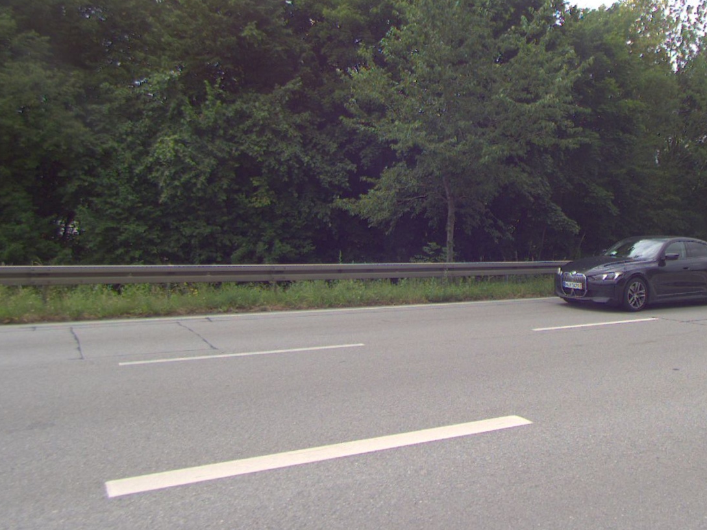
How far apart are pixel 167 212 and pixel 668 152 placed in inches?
943

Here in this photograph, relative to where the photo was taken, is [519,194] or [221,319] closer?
[221,319]

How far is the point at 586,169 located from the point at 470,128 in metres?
9.81

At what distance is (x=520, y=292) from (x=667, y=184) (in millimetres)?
19775

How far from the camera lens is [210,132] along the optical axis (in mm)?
20552

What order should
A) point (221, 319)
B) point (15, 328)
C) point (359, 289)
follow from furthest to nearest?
point (359, 289)
point (221, 319)
point (15, 328)

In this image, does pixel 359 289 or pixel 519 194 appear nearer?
pixel 359 289

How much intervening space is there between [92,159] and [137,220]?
242cm

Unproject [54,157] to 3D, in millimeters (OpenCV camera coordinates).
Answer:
(-10763, -3768, 24372)

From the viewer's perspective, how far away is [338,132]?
21.2 meters

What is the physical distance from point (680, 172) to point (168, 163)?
2437 centimetres

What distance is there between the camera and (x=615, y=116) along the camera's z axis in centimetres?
2416

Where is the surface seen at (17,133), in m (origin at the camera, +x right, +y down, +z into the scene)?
(-9.47, -3.61, 19.19)

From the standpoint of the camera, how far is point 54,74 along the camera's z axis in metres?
21.4

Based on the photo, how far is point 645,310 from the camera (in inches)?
450

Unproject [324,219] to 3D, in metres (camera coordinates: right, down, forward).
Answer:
(-1.07, -1.71, 25.10)

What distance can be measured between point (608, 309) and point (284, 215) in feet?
48.3

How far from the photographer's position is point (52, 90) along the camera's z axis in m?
20.5

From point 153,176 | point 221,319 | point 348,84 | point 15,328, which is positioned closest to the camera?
point 15,328

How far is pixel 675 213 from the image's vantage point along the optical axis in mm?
29475

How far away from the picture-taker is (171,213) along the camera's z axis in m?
21.1

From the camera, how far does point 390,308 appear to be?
11.7 metres

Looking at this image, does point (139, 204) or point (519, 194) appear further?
point (519, 194)
